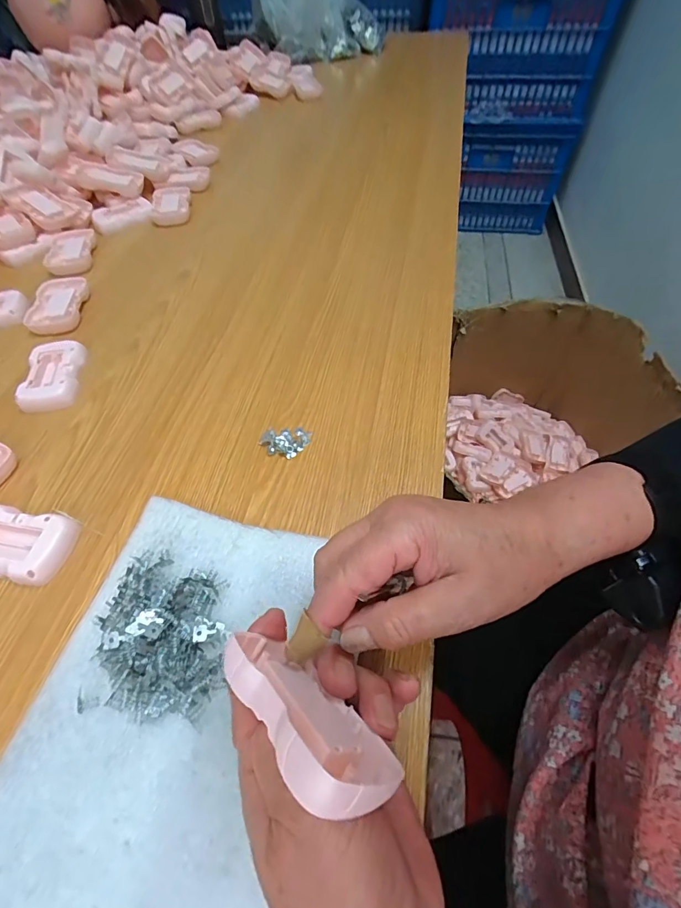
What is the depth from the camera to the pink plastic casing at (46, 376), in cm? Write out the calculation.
Opposite edges: (50, 342), (50, 411)
True span across the line of sight ≈ 7.0 cm
Span in the image = 411 − 342 = 69 px
Focal length ≈ 420 px
Depth = focal length × true span ÷ span in the image = 420 × 7.0 ÷ 69 = 42.6 cm
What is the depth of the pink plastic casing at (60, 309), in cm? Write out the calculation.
Opposite edges: (24, 315), (80, 315)
True span across the line of sight ≈ 6.6 cm
Span in the image = 80 − 24 = 56 px
Depth = focal length × true span ÷ span in the image = 420 × 6.6 ÷ 56 = 49.5 cm
